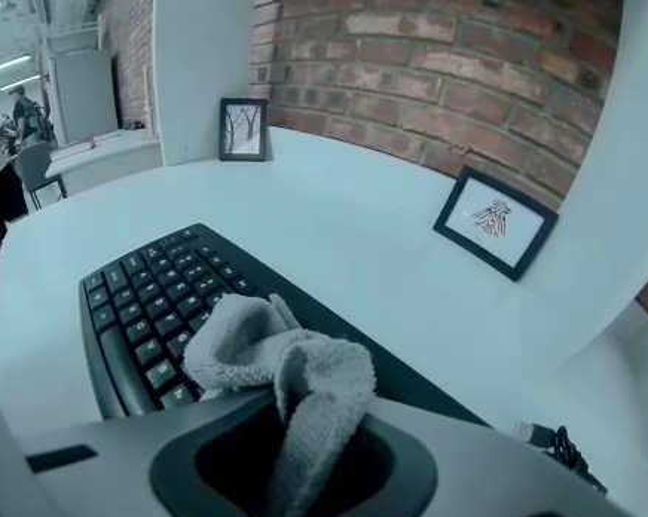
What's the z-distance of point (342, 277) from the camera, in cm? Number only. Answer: 21.8
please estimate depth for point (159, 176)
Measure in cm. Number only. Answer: 38.6
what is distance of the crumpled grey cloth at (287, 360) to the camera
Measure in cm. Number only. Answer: 8.0
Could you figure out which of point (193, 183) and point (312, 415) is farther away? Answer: point (193, 183)
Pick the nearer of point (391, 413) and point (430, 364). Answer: point (391, 413)
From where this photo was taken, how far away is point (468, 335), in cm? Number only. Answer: 18.4
